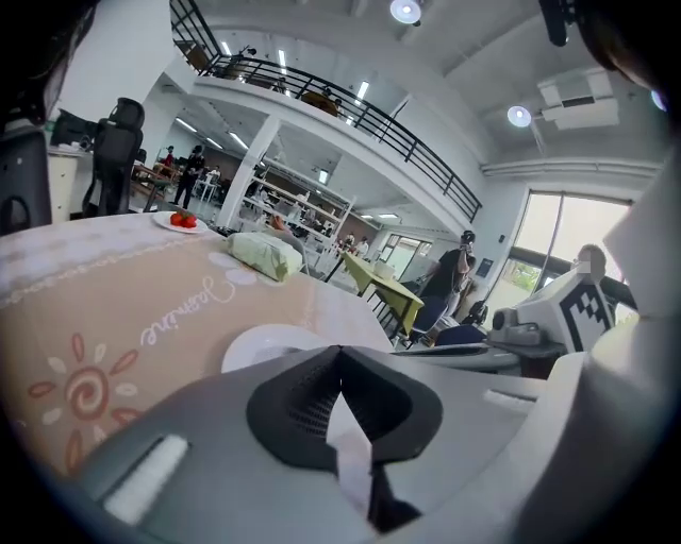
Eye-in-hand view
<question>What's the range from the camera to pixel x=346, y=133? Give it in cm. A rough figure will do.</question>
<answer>approx. 234 centimetres</answer>
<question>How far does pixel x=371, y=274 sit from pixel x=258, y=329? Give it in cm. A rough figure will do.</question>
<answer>approx. 122 centimetres</answer>
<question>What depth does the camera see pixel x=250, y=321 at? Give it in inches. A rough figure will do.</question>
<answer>approx. 8 inches</answer>
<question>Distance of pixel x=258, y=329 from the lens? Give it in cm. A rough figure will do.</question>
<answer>approx. 18 centimetres</answer>
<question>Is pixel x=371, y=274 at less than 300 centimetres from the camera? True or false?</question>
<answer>true</answer>
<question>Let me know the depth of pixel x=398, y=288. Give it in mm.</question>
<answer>approx. 1451 millimetres</answer>
